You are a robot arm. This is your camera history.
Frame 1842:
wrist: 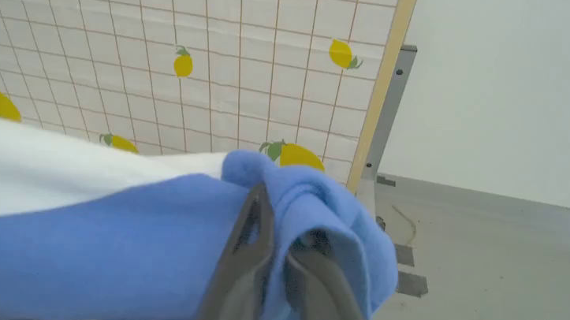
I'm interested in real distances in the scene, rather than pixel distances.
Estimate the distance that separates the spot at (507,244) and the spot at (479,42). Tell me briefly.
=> Around 45.4 centimeters.
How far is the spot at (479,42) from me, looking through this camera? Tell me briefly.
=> Somewhere near 65.5 centimeters.
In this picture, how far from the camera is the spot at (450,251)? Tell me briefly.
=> 82.1 centimeters, roughly.
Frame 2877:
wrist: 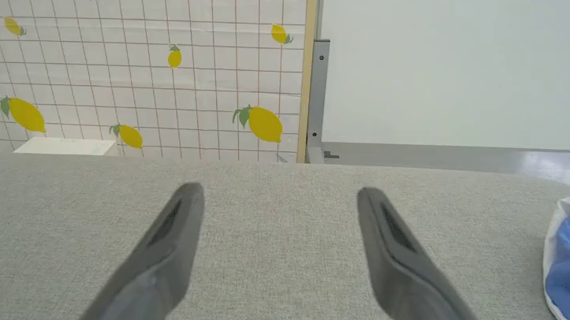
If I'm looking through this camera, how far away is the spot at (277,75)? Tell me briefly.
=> Looks like 87.5 centimeters.
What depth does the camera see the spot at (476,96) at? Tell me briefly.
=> The camera is 107.6 centimeters from the spot at (476,96).
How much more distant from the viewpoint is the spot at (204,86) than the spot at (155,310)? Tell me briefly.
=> The spot at (204,86) is farther by 81.8 centimeters.
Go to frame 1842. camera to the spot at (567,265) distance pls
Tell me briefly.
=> I'd estimate 82.3 centimeters.
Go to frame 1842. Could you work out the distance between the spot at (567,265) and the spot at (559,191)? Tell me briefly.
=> Estimated: 15.9 centimeters.
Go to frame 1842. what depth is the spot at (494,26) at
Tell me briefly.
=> Its depth is about 63.7 centimeters.
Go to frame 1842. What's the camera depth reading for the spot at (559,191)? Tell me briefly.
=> Its depth is about 81.2 centimeters.
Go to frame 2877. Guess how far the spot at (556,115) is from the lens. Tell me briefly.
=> About 110.0 centimeters.
